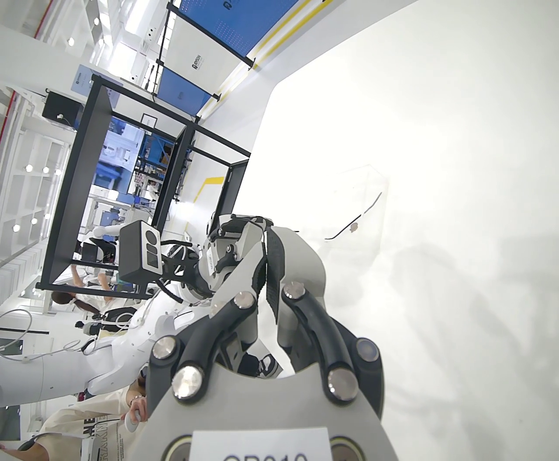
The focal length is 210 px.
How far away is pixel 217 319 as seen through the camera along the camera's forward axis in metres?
0.075

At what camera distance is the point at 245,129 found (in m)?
2.362

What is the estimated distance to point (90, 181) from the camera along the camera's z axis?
0.859 m

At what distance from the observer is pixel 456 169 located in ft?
0.684

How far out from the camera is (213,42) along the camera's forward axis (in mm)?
2540

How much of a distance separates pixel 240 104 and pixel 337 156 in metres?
2.925

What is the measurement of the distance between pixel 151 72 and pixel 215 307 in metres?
5.092

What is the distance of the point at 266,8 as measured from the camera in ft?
6.132

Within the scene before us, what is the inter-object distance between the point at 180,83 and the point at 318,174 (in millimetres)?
4242

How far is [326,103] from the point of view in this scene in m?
0.406

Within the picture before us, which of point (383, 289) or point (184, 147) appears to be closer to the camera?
point (383, 289)

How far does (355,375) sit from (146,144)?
4.680m

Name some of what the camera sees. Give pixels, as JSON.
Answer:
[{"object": "clear bag", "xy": [362, 197]}]

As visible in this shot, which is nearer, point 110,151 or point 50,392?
point 50,392

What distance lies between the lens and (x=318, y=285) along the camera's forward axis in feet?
0.302

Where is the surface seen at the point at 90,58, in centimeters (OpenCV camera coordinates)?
(-308.1, -293.8, 317.8)

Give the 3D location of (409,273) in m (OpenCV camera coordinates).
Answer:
(0.146, 0.046, 0.222)

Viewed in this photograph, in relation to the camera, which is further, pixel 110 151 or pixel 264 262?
pixel 110 151
